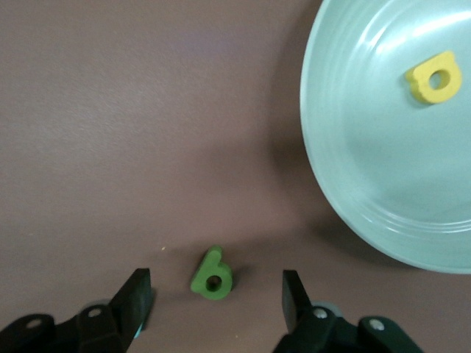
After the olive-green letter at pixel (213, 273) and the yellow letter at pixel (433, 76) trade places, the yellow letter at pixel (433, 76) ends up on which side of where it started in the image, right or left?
Left

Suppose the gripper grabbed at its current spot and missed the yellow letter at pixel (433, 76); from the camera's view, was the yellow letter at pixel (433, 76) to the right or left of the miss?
Right

